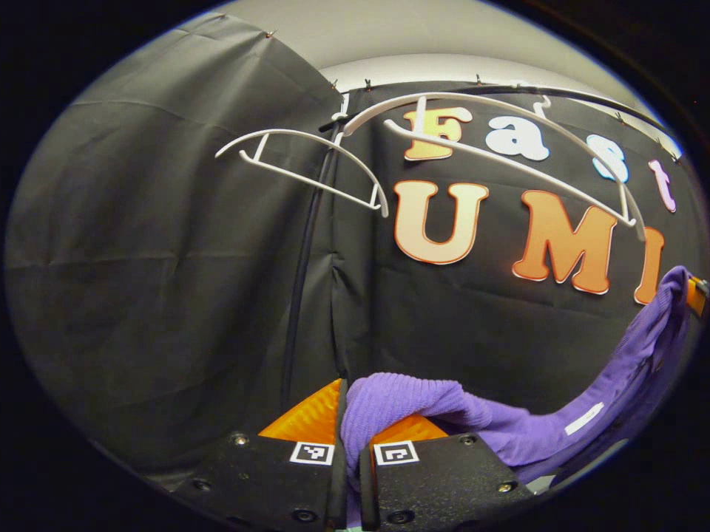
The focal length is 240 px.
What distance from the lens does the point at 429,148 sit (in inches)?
26.84

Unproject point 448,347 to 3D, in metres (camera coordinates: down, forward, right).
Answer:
(0.280, 0.636, 0.283)

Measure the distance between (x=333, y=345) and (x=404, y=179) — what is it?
0.73 metres

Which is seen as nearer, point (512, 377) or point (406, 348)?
point (512, 377)

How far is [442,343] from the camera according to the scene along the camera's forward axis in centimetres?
64.8

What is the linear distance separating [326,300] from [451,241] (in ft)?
1.58

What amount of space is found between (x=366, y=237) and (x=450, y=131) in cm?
54.1

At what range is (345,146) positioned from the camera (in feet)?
2.79

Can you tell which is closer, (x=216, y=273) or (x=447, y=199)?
(x=216, y=273)

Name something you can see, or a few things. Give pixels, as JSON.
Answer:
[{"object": "purple sweater", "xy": [519, 428]}]

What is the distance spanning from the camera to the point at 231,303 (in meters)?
0.57

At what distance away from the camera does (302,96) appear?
2.179 ft

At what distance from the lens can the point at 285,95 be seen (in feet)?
1.96

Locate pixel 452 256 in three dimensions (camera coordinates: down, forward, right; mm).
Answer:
(-33, 641, 281)

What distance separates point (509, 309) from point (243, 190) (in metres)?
0.82

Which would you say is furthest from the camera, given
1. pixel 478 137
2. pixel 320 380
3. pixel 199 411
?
pixel 320 380

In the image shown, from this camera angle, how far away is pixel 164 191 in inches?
14.63

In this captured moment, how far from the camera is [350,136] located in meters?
0.84
